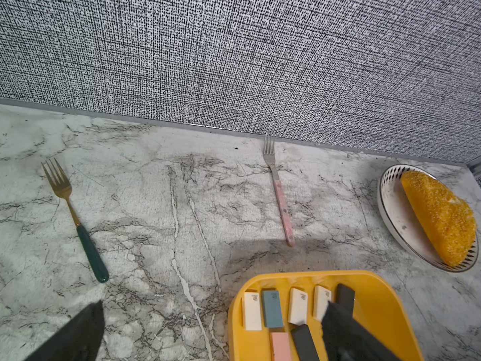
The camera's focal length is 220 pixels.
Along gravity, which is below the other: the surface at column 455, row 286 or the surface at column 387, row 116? The surface at column 455, row 286
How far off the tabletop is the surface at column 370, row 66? 14.9 centimetres
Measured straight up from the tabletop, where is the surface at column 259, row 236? 0.0 centimetres
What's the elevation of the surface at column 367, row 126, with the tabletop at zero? 3.9 centimetres
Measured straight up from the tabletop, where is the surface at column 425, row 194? 6.2 centimetres
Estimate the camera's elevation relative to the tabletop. 33.9 centimetres
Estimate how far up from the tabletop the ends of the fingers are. 23.3 centimetres
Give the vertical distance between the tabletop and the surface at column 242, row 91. 6.5 centimetres
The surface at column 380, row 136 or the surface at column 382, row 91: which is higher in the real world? The surface at column 382, row 91
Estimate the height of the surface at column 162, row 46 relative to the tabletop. 11.4 centimetres
